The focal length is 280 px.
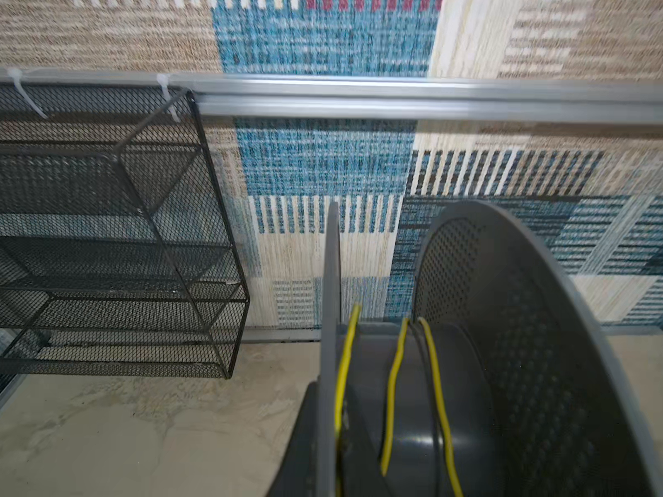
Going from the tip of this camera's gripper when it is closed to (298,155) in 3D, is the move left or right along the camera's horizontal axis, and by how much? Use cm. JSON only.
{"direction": "left", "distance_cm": 4.2}

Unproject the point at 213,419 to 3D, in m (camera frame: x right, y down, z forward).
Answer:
(-0.169, 0.229, 0.408)

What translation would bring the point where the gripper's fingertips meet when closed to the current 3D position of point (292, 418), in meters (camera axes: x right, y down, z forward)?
(-0.056, 0.180, 0.313)

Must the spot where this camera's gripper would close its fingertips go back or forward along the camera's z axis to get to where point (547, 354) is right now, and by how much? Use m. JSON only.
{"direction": "back", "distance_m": 0.017}

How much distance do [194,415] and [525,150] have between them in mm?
563

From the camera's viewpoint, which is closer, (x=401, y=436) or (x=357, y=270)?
(x=401, y=436)

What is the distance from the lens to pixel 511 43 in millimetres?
272

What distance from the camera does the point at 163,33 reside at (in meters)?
0.262

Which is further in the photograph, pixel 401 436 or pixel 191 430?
pixel 191 430

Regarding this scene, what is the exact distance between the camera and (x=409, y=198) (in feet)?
1.268

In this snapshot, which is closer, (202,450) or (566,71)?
(566,71)

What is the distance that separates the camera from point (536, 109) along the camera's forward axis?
26.2 cm

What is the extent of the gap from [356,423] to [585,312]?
6.3 centimetres

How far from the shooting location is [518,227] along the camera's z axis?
0.300 feet

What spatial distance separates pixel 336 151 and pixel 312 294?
24.4cm

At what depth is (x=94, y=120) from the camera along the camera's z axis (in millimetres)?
269

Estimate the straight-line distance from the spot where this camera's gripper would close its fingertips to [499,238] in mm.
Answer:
80

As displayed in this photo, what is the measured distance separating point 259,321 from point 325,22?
442 mm

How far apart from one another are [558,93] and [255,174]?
331mm

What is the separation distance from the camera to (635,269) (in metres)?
0.468

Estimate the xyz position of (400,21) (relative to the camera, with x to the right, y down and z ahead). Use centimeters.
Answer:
(6.6, -20.3, 25.9)

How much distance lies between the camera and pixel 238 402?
1.391 ft

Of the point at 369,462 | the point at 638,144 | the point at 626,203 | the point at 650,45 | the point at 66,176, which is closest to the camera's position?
the point at 369,462

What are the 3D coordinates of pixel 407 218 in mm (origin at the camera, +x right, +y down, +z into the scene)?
(110, -42, 407)

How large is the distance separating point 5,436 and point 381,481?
600mm

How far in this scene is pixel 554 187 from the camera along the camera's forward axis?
0.378 metres

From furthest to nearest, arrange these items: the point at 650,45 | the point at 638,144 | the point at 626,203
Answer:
1. the point at 626,203
2. the point at 638,144
3. the point at 650,45
